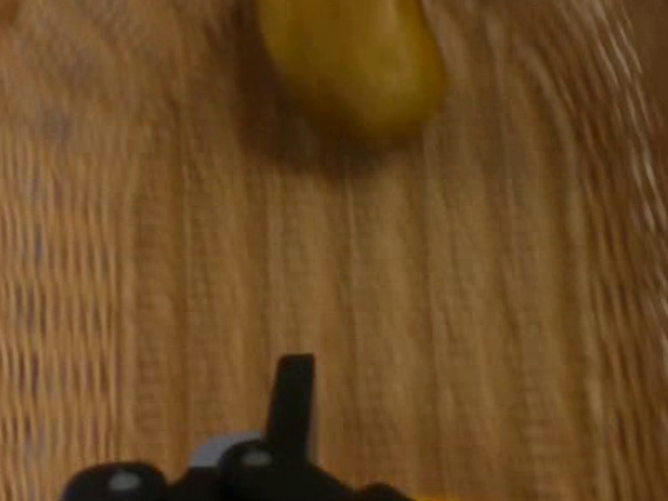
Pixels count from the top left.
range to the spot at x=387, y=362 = 35.1 cm.
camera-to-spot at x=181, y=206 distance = 37.6 cm.
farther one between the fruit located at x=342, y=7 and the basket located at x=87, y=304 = The basket.
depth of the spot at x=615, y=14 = 32.2 cm.
